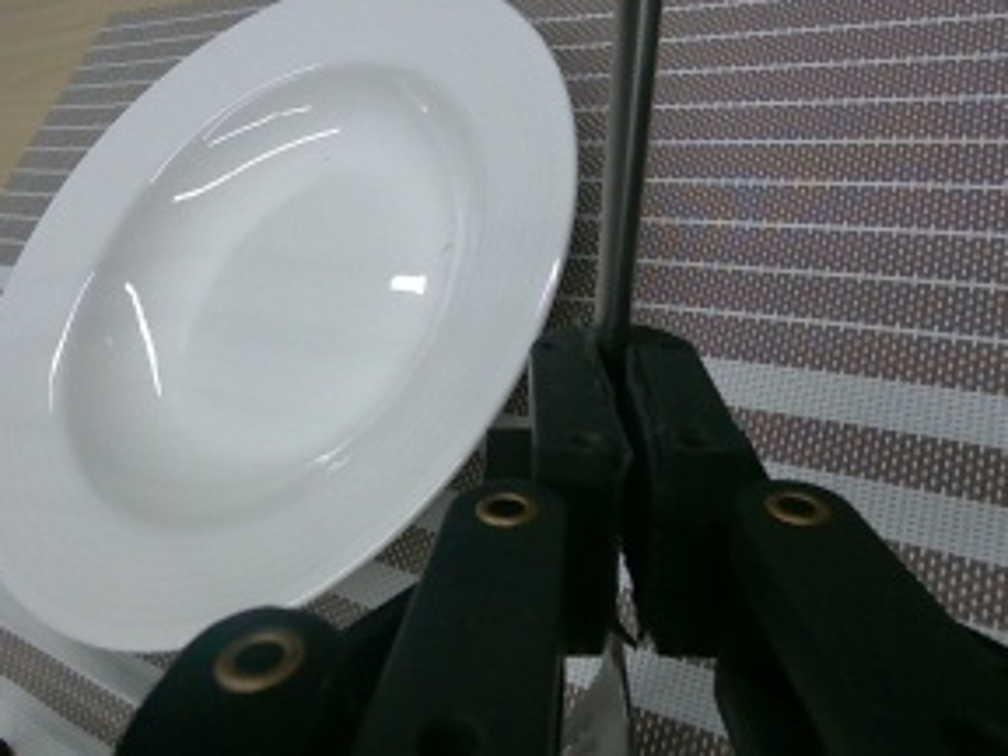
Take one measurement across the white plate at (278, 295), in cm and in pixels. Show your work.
Real size ≈ 20.2 cm
Edge pixels: (41, 619), (503, 3)
Apparent size = √((503 − 41)² + (619 − 3)²) = 770 px
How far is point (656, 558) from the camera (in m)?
0.075
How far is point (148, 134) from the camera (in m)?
0.271
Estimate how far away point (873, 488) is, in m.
0.157
